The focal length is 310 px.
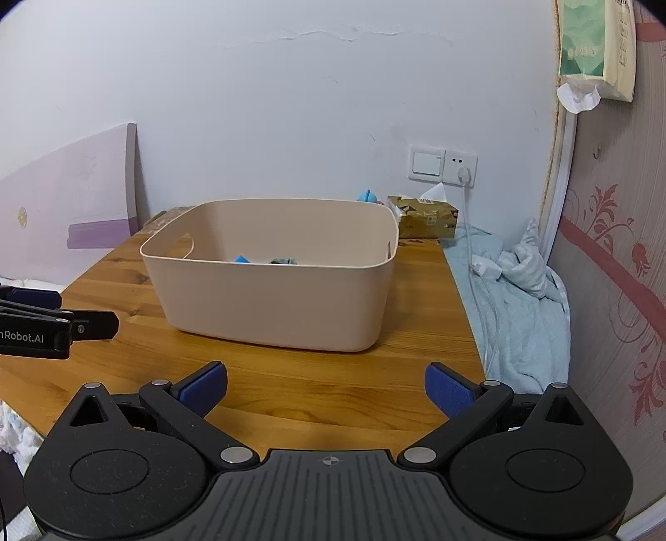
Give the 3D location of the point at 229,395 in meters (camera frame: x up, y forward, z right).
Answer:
(-0.105, 0.296, -0.105)

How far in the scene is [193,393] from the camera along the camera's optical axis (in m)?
0.096

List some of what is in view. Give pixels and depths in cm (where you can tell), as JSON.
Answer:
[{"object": "tissue box", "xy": [425, 216], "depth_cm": 59.3}, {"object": "wall socket", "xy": [448, 167], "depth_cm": 68.8}, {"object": "blue toy", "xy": [366, 195]}, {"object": "light blue blanket", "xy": [512, 299], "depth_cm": 55.3}]

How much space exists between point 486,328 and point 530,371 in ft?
0.367

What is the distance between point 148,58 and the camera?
1.905 feet

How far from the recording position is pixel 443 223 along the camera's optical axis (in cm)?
60.7

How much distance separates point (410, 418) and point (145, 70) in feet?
3.398

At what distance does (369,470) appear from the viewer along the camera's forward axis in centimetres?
5.3

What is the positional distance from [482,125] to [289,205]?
54.0cm

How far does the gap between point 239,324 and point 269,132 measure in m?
0.578

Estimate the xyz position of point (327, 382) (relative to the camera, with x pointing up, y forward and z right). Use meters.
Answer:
(-0.093, 0.316, -0.004)

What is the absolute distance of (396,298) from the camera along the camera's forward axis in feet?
1.454

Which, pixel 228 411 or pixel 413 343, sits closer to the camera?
pixel 228 411

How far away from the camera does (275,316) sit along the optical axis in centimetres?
31.5

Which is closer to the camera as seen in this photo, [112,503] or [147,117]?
[112,503]

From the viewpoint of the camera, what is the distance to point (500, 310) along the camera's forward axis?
0.518 m

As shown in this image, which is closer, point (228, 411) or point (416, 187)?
point (228, 411)

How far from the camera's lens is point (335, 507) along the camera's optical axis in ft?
0.142
